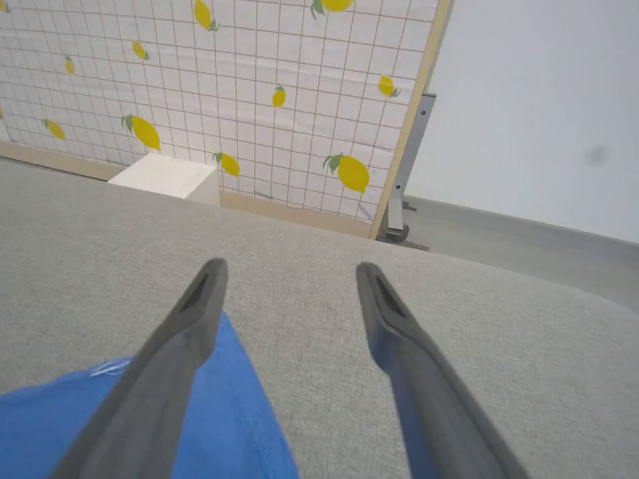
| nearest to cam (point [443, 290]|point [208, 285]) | Point [208, 285] |
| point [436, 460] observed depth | 6.0 centimeters |
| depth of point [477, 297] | 33.6 centimeters |
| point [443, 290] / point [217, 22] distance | 70.9 centimeters |
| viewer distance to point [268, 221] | 38.8 centimeters |
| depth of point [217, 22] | 68.2 centimeters |
